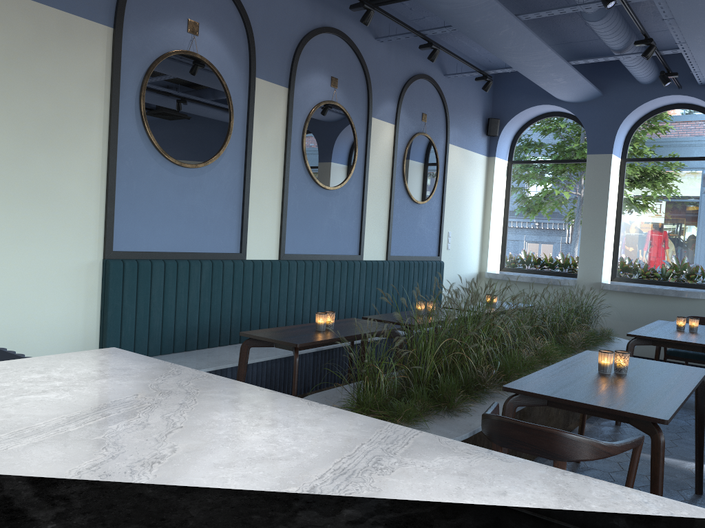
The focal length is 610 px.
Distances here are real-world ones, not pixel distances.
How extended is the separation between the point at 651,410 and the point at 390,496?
87.3 inches

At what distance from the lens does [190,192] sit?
15.2ft

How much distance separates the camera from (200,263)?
4680mm

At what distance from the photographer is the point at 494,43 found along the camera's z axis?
6.00 m

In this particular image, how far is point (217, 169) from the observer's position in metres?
4.85

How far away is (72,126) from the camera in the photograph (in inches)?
152

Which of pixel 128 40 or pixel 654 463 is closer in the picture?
pixel 654 463

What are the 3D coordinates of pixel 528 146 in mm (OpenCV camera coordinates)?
(2629, -1754, 9124)

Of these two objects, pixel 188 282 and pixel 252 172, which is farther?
pixel 252 172

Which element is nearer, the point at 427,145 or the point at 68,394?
the point at 68,394

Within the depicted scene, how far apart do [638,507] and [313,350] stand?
436 centimetres

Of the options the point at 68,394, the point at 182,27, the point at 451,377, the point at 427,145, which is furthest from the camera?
the point at 427,145

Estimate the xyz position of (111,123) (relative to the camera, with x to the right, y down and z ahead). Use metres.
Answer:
(-1.60, -0.93, 4.05)

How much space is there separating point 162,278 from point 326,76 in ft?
8.63

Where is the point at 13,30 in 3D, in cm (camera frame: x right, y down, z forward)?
(-196, -135, 353)

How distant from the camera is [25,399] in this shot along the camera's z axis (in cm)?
105

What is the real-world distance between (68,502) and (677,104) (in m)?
8.80

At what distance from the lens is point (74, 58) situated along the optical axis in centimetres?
384

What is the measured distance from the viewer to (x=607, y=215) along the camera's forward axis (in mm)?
8016

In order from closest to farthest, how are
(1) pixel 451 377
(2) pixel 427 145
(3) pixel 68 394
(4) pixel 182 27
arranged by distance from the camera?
(3) pixel 68 394 < (1) pixel 451 377 < (4) pixel 182 27 < (2) pixel 427 145

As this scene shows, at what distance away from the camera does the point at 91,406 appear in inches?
40.6

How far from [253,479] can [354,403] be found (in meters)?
2.50

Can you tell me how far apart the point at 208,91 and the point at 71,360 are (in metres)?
3.71
